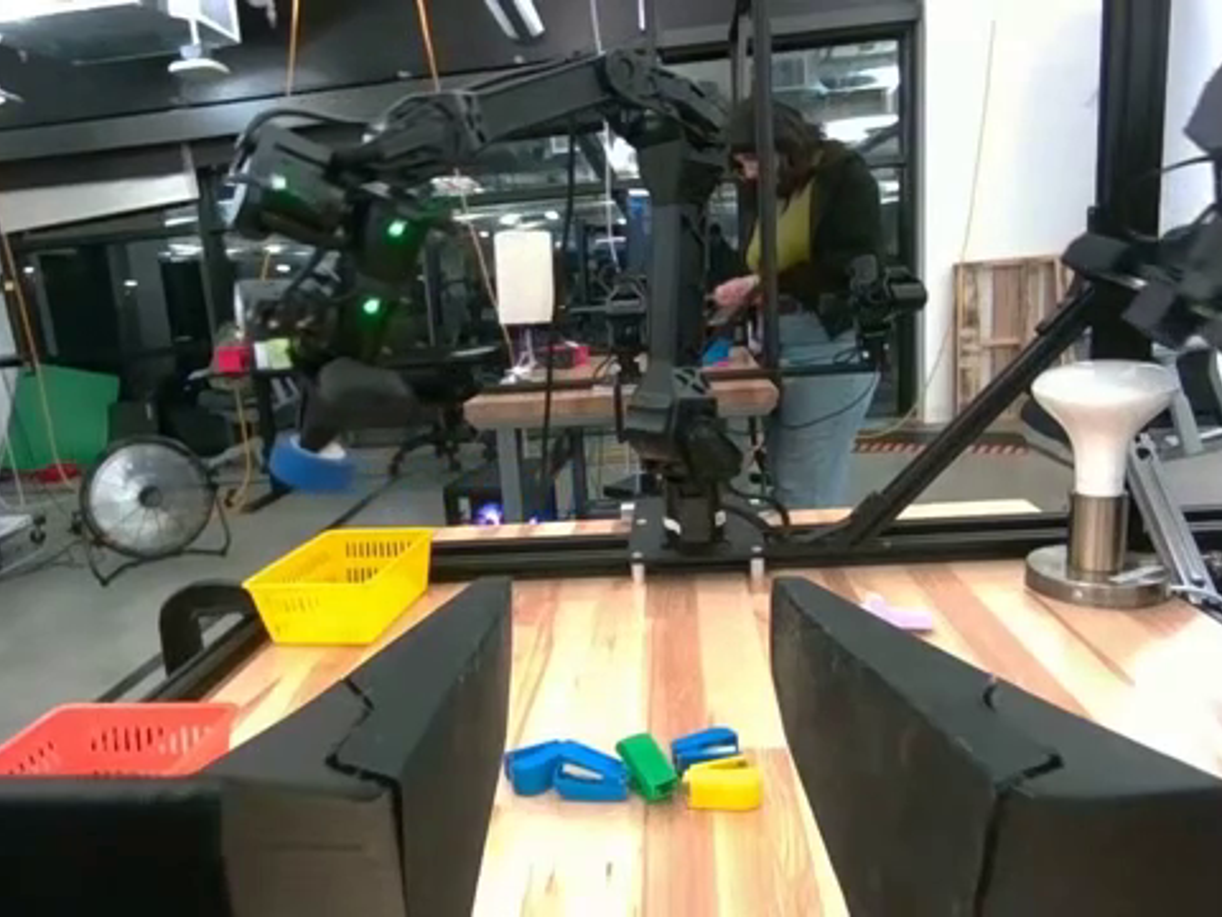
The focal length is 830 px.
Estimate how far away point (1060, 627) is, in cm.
58.7
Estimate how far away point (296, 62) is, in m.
4.606
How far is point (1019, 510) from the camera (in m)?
0.789
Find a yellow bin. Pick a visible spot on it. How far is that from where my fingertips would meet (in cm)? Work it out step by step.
Where the fingertips would meet: at (647, 610), depth ≈ 11.0 cm
Yellow bin: at (319, 610), depth ≈ 66.3 cm
Forward = object depth − fingertip depth = 66.3 − 11.0 = 55.3 cm
Right of the fingertips ≈ -21.2 cm
Down from the fingertips ≈ 9.7 cm
Total distance = √(forward² + right² + down²) = √(55.3² + (-21.2)² + 9.7²) = 60.0 cm
